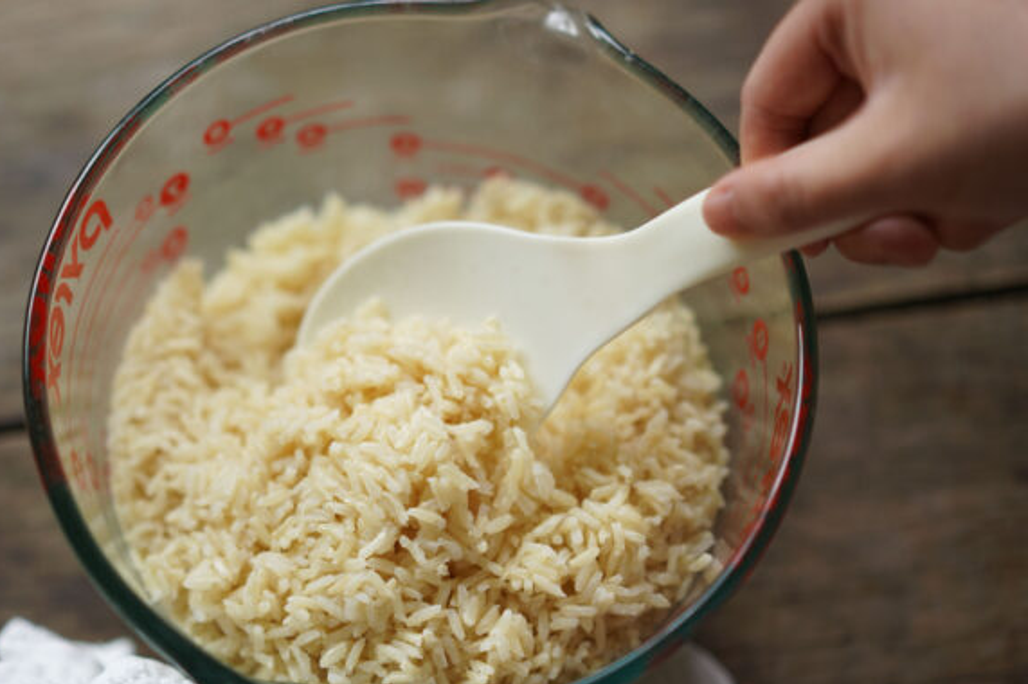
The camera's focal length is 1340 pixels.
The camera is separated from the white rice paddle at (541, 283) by 36 cm.
